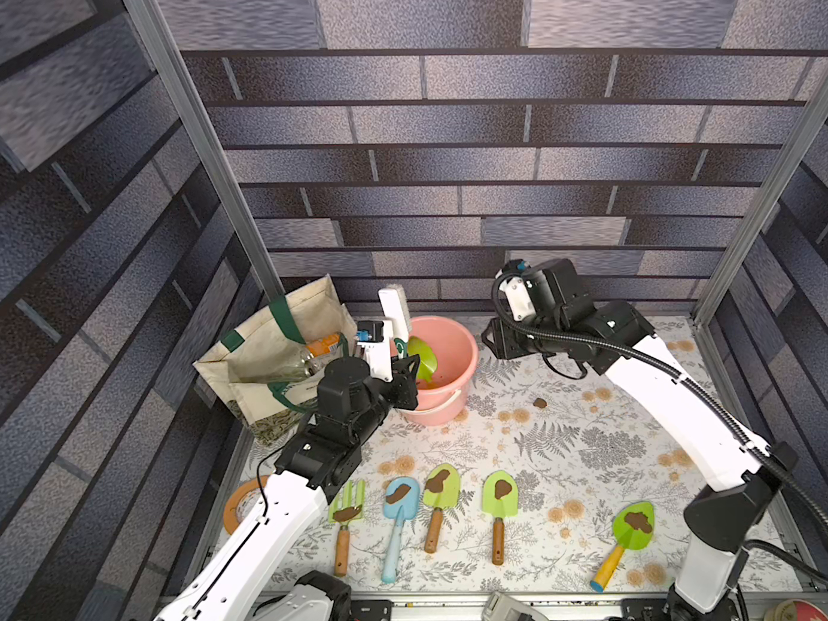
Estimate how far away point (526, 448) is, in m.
0.972
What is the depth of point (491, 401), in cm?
105.9
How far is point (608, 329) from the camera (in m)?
0.504
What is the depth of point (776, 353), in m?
0.963
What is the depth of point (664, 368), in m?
0.489
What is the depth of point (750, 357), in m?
1.063
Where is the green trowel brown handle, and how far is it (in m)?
(441, 488), 0.911 m
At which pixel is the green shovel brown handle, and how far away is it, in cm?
(500, 491), 90.9 cm
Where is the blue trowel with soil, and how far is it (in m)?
(401, 497), 0.894 m
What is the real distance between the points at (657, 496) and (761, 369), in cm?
41.1
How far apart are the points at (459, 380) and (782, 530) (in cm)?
72.5
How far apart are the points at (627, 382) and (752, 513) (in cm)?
17.6
